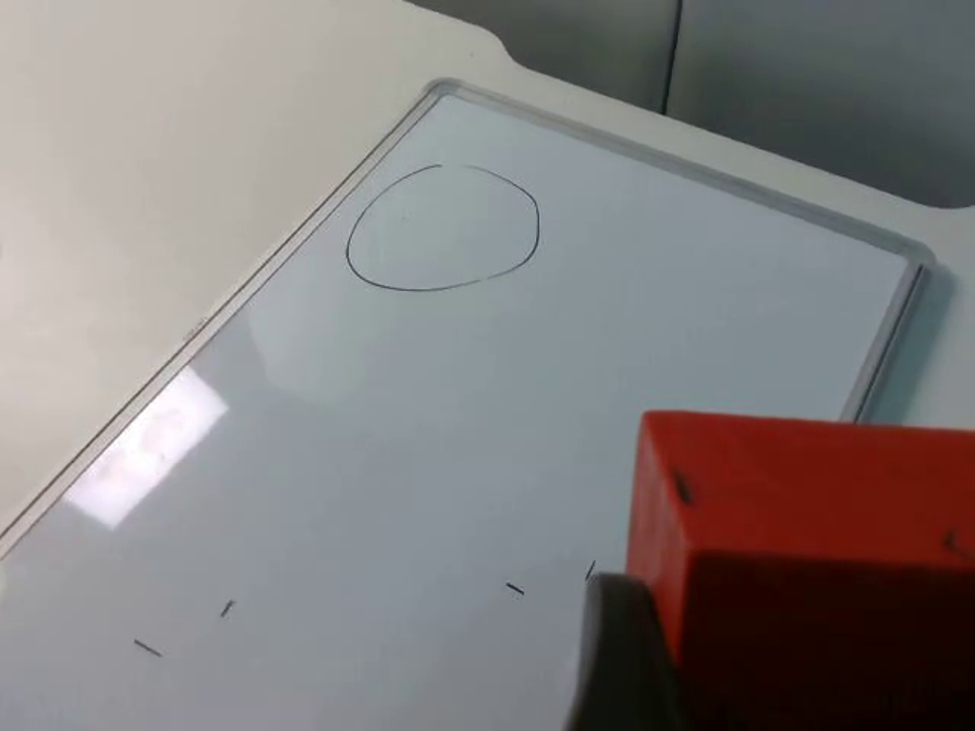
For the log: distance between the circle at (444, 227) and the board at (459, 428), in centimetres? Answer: Approximately 16.7 centimetres
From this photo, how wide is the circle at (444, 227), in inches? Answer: Approximately 5.1 inches
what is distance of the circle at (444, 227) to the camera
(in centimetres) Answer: Approximately 64.3 centimetres
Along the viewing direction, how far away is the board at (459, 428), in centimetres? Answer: Approximately 54.7 centimetres
